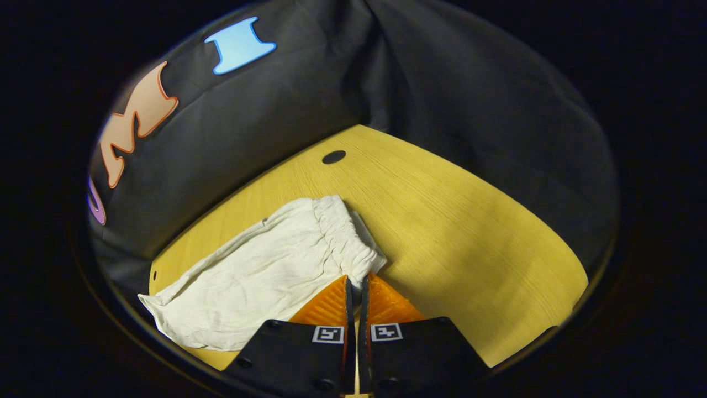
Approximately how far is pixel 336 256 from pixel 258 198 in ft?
0.919

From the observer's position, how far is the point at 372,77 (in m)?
0.416

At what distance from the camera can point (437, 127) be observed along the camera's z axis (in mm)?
498

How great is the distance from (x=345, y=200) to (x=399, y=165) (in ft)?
0.399

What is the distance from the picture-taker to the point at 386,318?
0.079 m

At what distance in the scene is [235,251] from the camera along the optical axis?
23.2cm

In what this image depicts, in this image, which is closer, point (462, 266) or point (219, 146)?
point (462, 266)

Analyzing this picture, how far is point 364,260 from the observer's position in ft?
0.475

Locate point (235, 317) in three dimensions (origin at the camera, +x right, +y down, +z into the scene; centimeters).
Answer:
(-15.7, 17.1, 14.5)

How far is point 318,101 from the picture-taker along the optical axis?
1.309 feet

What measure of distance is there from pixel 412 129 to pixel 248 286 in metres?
0.662

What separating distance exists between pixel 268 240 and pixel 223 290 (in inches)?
4.89

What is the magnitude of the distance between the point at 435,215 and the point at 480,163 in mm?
424

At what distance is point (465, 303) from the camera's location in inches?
4.71

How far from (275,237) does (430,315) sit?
0.730 ft

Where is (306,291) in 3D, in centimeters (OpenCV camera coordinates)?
(-5.0, 10.7, 16.3)

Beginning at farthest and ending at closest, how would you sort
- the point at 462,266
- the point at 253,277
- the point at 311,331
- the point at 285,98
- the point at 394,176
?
the point at 285,98
the point at 394,176
the point at 253,277
the point at 462,266
the point at 311,331

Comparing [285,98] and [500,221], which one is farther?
[285,98]

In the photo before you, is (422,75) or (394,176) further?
(422,75)

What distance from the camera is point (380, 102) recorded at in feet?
1.543

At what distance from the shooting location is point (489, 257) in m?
0.142

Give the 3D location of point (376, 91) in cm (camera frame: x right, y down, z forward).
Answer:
(7.0, -39.3, 44.3)

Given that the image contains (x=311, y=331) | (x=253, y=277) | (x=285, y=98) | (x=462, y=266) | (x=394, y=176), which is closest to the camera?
(x=311, y=331)
